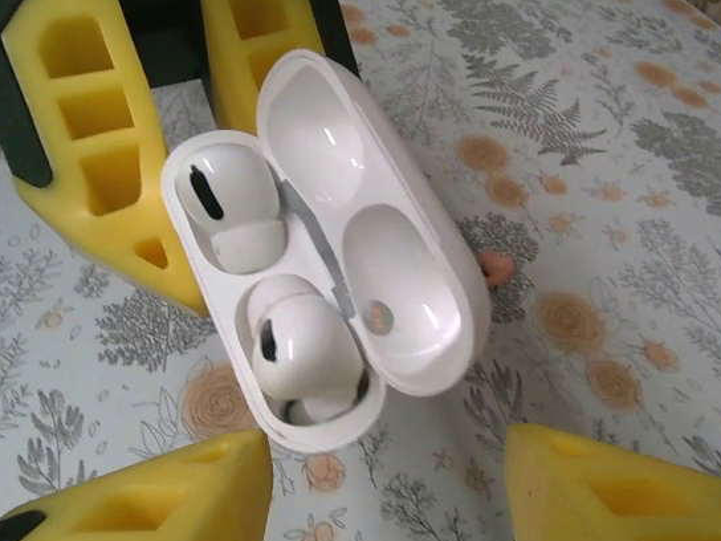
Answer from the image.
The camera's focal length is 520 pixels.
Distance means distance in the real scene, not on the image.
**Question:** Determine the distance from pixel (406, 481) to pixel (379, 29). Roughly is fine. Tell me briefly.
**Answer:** 399 millimeters or so.

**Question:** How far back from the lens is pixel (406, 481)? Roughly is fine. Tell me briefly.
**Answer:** 238 millimeters.

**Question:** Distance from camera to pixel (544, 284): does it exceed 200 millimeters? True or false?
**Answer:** true

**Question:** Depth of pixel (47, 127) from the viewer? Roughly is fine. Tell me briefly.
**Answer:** Somewhere near 92 millimeters.

